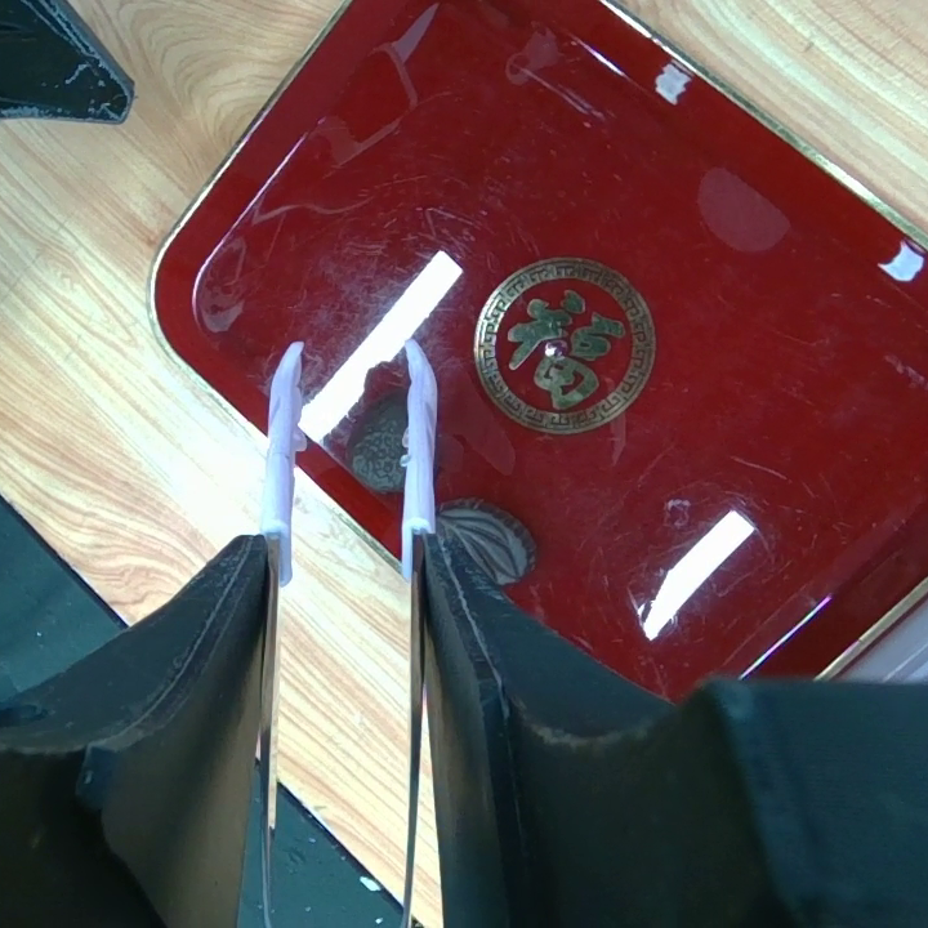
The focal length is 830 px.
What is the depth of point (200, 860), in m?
0.073
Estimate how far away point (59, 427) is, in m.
0.312
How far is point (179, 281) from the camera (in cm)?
28.5
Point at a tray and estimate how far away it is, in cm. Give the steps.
Position in the image: (755, 414)
Edge pixels: (274, 102), (919, 594)
Apparent size = √((919 - 274)² + (594 - 102)²) = 811 px
Physical size ≈ 24.5 cm
Distance = focal length · physical size / apparent size = 830 · 24.5 / 811 = 25.1 cm
